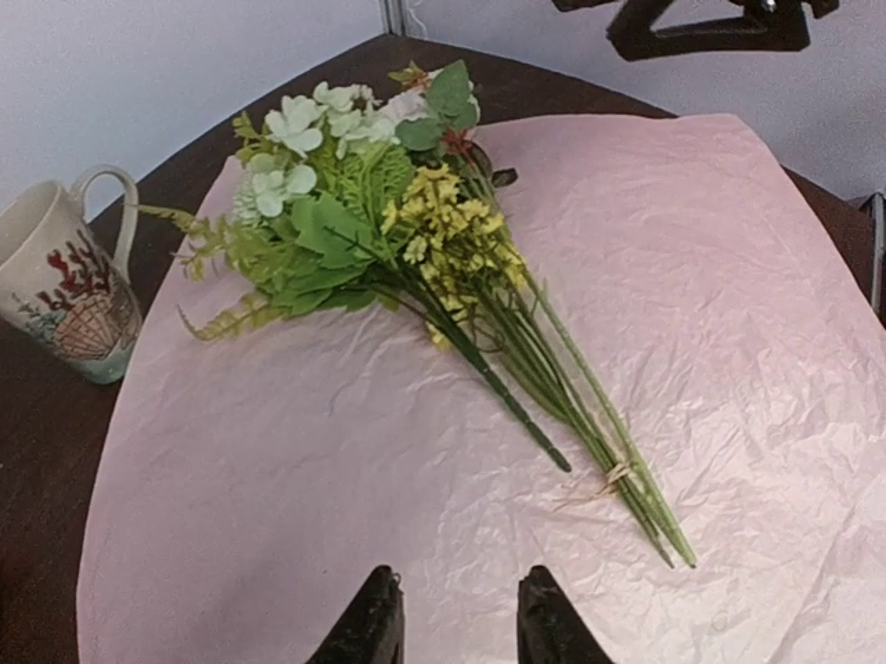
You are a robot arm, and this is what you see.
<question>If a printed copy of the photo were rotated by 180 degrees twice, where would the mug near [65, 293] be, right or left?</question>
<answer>left</answer>
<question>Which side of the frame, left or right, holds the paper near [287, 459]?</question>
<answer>left</answer>
